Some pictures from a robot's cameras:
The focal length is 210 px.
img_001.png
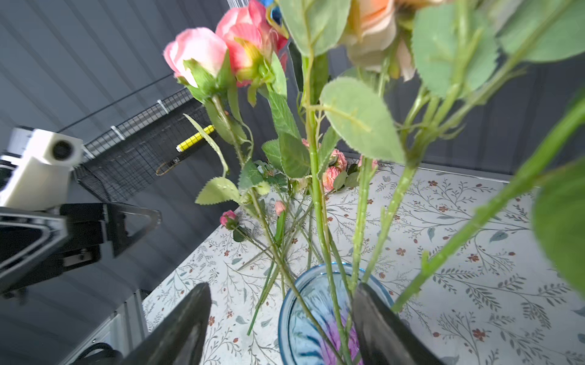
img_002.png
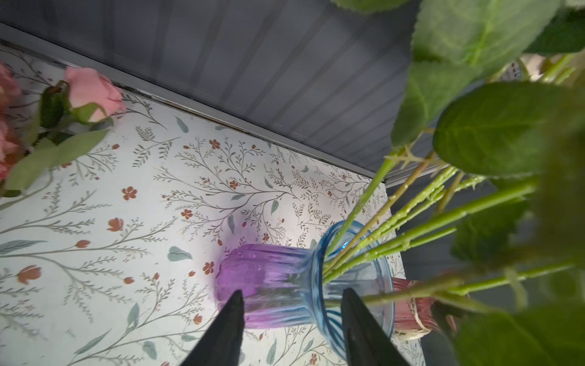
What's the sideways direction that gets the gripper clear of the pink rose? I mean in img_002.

right

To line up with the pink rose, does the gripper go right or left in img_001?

left

